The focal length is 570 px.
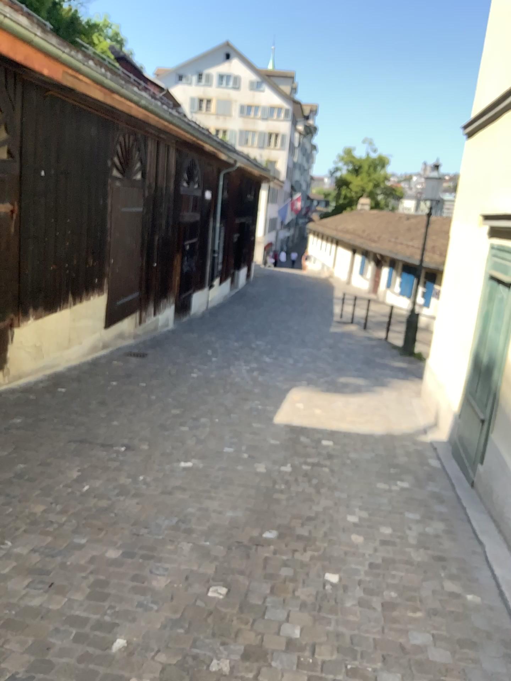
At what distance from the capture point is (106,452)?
461 cm

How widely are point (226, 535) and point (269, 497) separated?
2.30ft

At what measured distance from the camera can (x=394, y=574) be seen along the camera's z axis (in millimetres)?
3055

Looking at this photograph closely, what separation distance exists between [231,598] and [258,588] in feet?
0.55

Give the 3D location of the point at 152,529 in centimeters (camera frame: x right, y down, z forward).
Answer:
(-61, 111, 334)

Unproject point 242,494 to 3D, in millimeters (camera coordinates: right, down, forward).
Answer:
(-101, 1095, 4016)

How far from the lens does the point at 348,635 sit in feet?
8.11

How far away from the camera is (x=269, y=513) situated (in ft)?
12.2

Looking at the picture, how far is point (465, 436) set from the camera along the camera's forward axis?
4.80 m

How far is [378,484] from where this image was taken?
4.41 metres

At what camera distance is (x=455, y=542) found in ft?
11.5

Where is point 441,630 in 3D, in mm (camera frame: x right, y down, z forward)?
(832, 1313, 2576)

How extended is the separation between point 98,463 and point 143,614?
6.59ft

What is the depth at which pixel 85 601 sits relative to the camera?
256 centimetres

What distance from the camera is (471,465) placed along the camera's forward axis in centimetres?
454
